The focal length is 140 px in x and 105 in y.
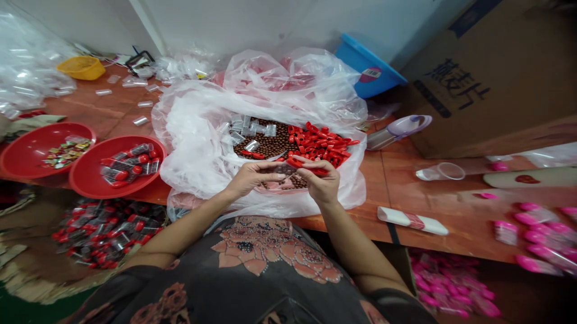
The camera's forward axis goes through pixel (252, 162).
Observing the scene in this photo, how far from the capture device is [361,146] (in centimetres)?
43.5

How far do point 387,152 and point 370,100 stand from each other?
327 millimetres

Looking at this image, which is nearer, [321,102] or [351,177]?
[351,177]

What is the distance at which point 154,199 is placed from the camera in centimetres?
43.5

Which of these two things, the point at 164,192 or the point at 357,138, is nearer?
the point at 164,192

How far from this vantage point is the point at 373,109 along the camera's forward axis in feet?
1.955

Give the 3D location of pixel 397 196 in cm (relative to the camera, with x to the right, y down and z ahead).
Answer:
(45.5, 14.1, 44.4)

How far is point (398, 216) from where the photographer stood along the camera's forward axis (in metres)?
0.393

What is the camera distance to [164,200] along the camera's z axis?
0.432 metres

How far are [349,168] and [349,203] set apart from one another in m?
0.127

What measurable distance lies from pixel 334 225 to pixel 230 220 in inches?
9.11

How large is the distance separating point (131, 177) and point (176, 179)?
0.693ft

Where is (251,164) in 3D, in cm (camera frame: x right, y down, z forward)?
(-0.2, 0.7, 28.2)

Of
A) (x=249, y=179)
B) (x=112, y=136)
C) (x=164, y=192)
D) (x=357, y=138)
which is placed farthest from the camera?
(x=112, y=136)

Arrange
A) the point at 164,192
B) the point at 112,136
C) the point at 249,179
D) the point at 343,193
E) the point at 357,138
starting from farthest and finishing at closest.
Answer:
the point at 112,136 > the point at 357,138 > the point at 164,192 > the point at 343,193 > the point at 249,179

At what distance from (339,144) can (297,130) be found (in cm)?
14.7

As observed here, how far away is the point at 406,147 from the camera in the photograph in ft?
1.735

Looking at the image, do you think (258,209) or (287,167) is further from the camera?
(258,209)

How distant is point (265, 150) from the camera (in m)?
0.491

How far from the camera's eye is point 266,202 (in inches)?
14.10

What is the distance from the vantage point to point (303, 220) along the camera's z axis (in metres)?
0.399

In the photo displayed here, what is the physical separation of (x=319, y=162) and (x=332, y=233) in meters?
0.206

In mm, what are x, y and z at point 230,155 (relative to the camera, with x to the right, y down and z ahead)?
(-68, -25, 432)
